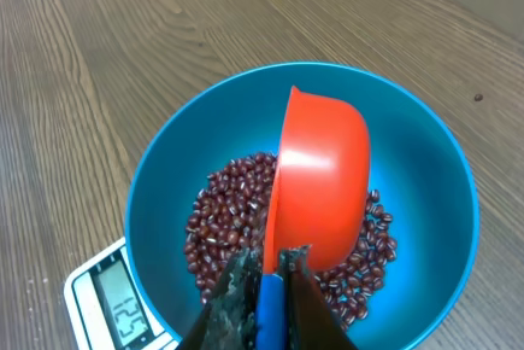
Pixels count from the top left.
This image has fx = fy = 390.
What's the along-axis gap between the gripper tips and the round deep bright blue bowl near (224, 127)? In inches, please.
6.3 in
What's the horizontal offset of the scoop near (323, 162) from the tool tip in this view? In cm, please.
1.3 cm right
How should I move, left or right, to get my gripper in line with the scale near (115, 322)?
left
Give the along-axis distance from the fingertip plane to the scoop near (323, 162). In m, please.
0.031 m
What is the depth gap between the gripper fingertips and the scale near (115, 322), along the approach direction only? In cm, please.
9.8 cm
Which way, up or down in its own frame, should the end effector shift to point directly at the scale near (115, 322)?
down
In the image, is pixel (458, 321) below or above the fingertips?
below
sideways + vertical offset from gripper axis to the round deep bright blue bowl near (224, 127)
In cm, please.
3.6 cm left, 3.1 cm down
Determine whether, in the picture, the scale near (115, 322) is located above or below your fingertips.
below
